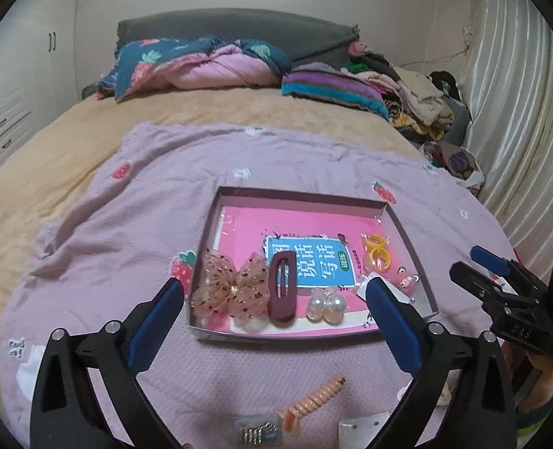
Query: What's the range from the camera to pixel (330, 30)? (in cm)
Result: Approximately 135.7 centimeters.
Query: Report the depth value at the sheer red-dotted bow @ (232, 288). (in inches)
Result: Approximately 9.2 inches.
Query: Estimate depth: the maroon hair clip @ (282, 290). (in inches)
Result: Approximately 9.7 inches.
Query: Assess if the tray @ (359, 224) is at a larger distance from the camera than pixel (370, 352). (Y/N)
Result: Y.
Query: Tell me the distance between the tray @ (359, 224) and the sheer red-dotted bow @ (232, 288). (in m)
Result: Approximately 0.253 meters.
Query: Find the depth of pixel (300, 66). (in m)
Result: Approximately 1.149 meters.
